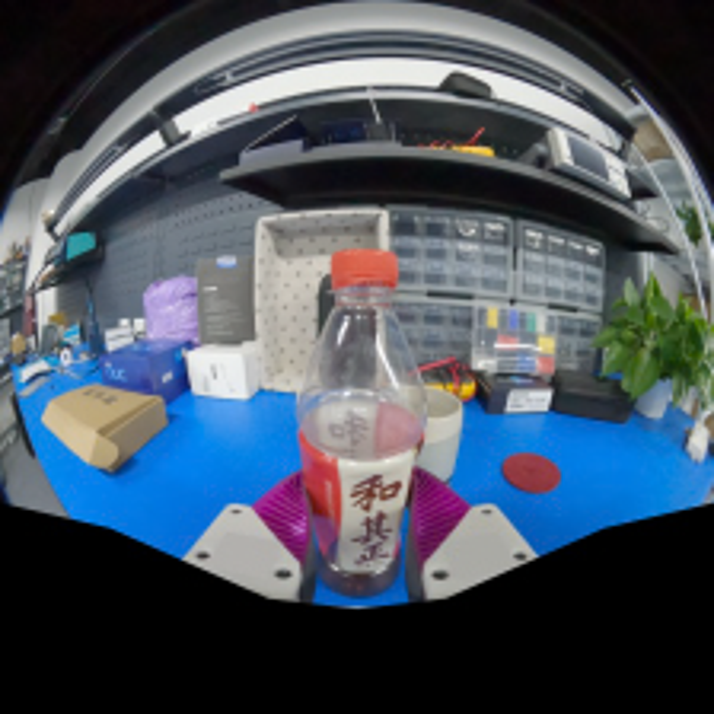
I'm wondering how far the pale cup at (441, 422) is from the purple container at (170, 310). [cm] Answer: approximately 64.3 cm
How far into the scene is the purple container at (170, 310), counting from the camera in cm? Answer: approximately 55.8 cm
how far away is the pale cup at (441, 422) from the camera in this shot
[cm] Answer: approximately 24.2 cm
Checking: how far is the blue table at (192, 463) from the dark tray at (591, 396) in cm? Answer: approximately 66.0 cm
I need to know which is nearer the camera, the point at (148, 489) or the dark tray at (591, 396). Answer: the point at (148, 489)
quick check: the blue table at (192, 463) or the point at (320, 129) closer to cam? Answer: the blue table at (192, 463)
